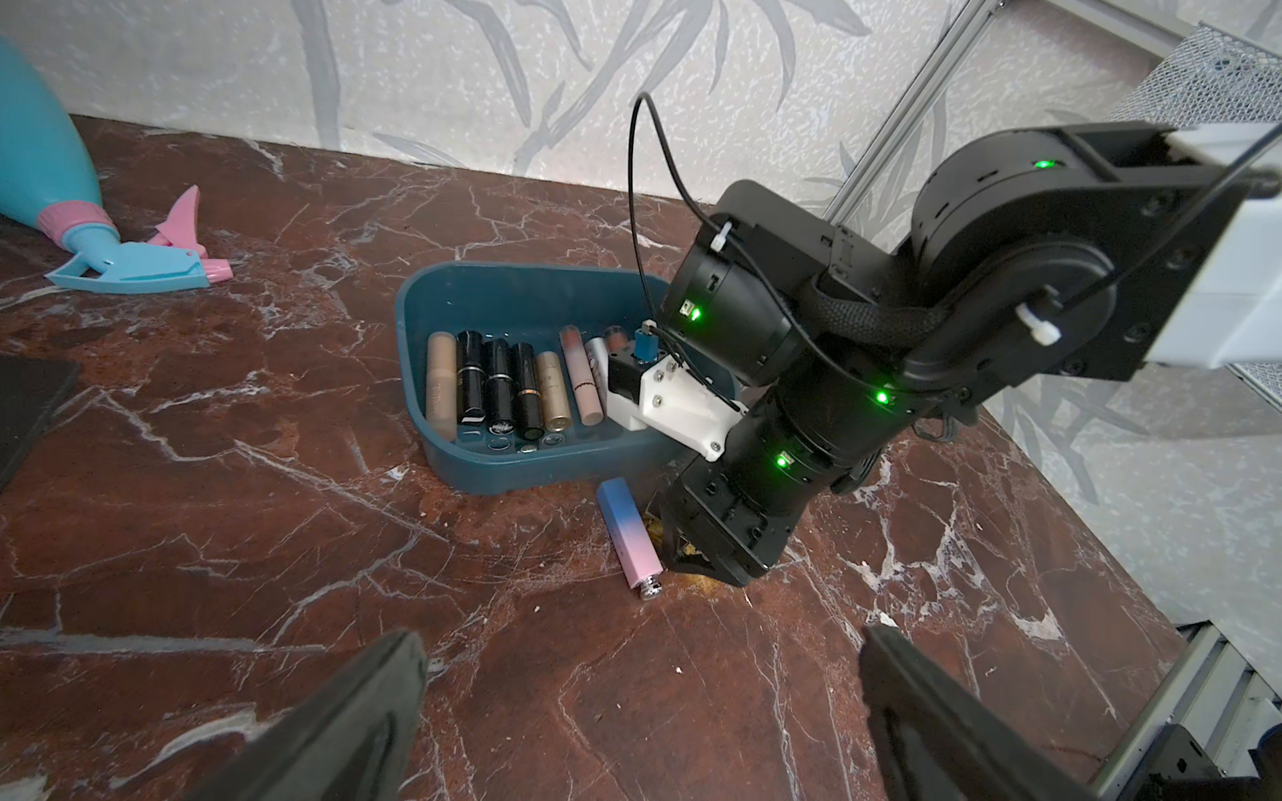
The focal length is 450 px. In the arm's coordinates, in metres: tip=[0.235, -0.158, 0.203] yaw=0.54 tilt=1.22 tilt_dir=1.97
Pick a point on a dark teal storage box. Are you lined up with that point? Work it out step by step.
Dark teal storage box: pixel (518, 302)
Spot straight below the gripper: (505, 751)
Error right in the image ≈ -0.048 m (as if seen from straight overhead; perspective puts the point's pixel right of the landing spot)
Error up in the image ≈ 0.280 m
Image right, in the arm's axes = (cos(yaw), sin(yaw)) = (cos(0.54), sin(0.54)) = (0.858, 0.514)
Image up, in the arm's axes = (-sin(yaw), cos(yaw)) = (-0.514, 0.858)
Move = error right × image right + error up × image up = -0.048 × (0.858, 0.514) + 0.280 × (-0.514, 0.858) = (-0.185, 0.216) m
Goal = tip + move = (0.235, -0.158) + (-0.185, 0.216) = (0.050, 0.058) m
Distance to move = √((-0.185)² + 0.216²) = 0.284 m
Lined up (within 0.02 m)? 0.284 ≥ 0.02, so no
